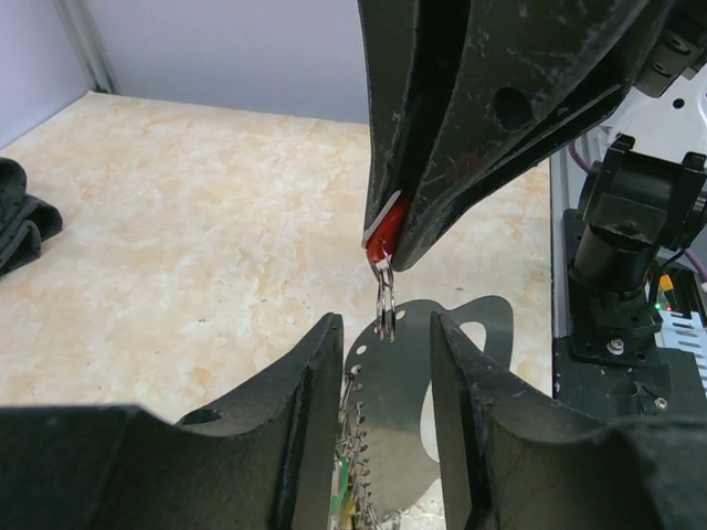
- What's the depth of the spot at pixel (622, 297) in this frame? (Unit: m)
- roughly 0.407 m
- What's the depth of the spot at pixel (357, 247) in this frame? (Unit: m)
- roughly 0.494 m
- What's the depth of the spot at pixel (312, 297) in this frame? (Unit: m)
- roughly 0.448 m
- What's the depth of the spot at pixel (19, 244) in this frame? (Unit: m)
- roughly 0.478 m
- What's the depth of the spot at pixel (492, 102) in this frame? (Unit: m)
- roughly 0.079 m
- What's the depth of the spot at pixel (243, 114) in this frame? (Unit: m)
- roughly 0.711 m
